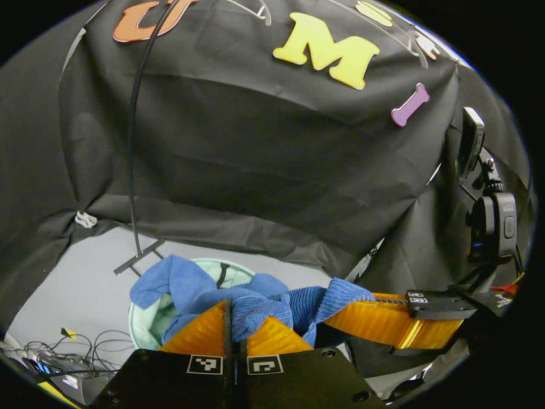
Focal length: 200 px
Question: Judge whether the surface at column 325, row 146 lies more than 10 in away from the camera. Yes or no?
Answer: yes

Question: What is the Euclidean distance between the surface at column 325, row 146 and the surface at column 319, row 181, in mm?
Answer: 166

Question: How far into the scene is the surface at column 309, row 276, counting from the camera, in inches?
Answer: 40.1

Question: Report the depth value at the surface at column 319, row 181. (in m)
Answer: 0.789

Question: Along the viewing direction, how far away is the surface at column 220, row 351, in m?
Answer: 0.070

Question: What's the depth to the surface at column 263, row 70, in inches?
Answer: 19.2

